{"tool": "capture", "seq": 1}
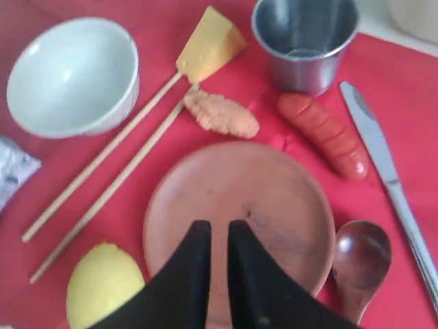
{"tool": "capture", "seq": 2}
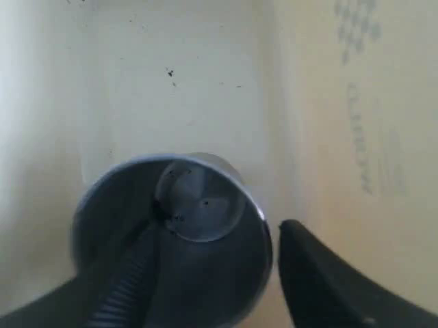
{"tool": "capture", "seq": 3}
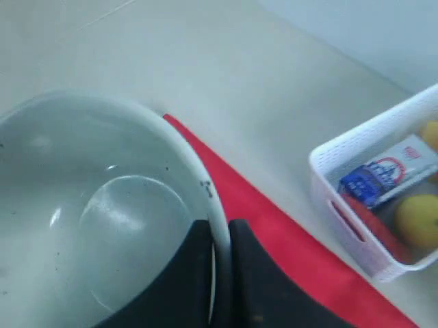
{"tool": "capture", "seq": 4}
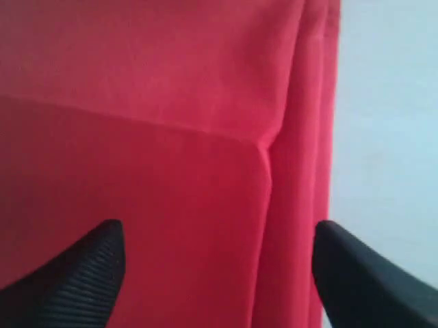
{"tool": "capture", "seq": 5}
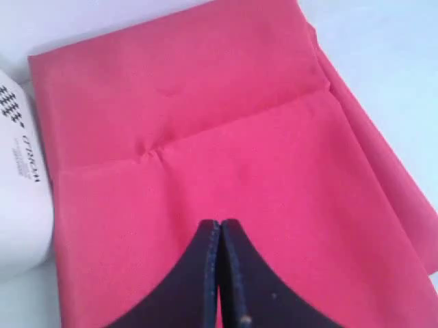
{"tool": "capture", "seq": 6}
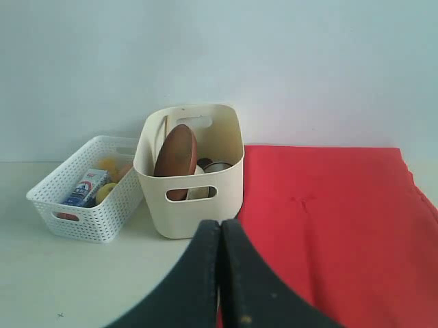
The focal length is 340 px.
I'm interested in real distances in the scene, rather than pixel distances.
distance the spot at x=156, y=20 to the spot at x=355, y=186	473 millimeters
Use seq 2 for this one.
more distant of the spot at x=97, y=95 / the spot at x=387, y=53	the spot at x=97, y=95
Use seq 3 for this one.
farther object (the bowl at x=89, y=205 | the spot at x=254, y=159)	the spot at x=254, y=159
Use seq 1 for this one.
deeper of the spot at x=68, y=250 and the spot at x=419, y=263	the spot at x=68, y=250
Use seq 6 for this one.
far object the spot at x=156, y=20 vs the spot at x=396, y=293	the spot at x=156, y=20
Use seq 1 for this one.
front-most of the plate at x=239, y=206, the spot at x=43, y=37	the plate at x=239, y=206
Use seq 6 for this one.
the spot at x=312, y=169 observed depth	673 millimeters
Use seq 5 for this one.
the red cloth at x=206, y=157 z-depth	357 millimeters
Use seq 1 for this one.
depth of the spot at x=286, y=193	275 millimeters
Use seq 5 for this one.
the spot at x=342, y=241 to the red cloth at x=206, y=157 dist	155 millimeters
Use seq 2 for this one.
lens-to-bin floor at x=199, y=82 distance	219 millimeters
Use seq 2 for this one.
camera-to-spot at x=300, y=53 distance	202 millimeters
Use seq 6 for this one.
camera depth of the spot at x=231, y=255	90 millimeters
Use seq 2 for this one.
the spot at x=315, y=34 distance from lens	184 millimeters
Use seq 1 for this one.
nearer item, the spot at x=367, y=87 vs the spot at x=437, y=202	the spot at x=437, y=202
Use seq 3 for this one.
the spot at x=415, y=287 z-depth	359 millimeters
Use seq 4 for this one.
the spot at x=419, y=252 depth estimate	187 millimeters
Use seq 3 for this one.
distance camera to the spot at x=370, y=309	348 millimeters
